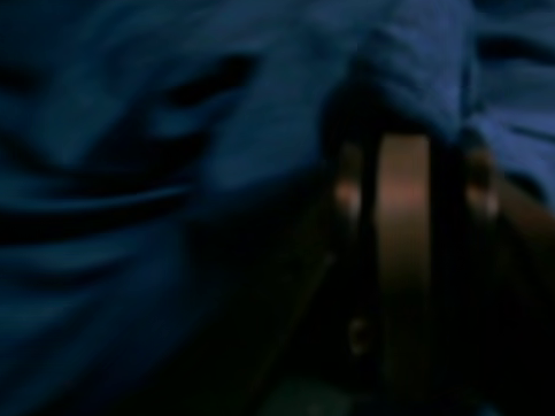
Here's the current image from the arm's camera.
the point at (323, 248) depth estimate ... 9 centimeters
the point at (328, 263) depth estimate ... 8 centimeters
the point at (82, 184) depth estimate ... 23 centimeters
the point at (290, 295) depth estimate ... 8 centimeters
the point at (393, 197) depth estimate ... 9 centimeters
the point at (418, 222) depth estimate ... 9 centimeters
